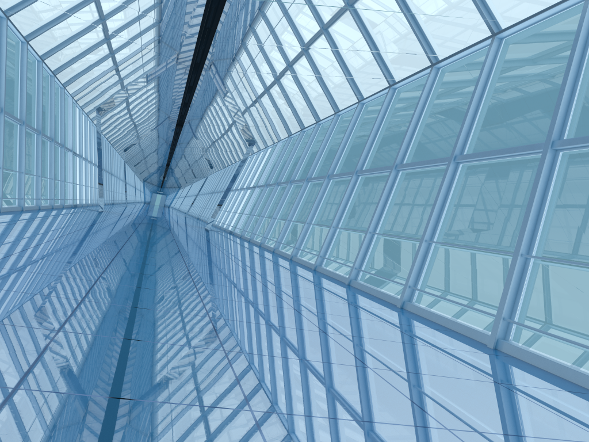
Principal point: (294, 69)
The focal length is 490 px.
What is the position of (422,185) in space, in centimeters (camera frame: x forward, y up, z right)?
(3561, -847, 936)

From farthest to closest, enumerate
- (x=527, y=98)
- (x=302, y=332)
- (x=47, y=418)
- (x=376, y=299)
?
1. (x=527, y=98)
2. (x=376, y=299)
3. (x=302, y=332)
4. (x=47, y=418)

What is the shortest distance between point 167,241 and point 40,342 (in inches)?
352

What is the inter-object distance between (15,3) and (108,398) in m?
10.3

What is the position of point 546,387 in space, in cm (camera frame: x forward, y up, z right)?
(367, -239, 190)

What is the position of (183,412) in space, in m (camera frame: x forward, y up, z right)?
(2.07, -1.46, -0.47)

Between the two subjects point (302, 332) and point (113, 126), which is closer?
point (302, 332)

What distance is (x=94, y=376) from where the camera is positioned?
230cm

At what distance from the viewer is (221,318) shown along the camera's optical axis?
4.04 metres

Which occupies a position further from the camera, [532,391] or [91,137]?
[91,137]

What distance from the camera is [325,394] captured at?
8.60 ft

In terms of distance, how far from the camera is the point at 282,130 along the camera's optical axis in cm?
1947

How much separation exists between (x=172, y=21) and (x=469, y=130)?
512cm

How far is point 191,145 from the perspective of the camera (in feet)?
80.0

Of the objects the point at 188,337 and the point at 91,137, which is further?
the point at 91,137

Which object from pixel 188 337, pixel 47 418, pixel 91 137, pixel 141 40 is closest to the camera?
pixel 47 418

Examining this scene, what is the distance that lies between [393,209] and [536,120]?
20.9 meters

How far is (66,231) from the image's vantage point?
361 inches

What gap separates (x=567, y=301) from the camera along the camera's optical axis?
135 ft

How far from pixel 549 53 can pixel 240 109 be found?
42.9m

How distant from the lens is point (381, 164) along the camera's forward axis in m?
33.4

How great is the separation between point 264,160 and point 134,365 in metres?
21.0

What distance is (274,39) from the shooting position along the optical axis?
27.5 ft
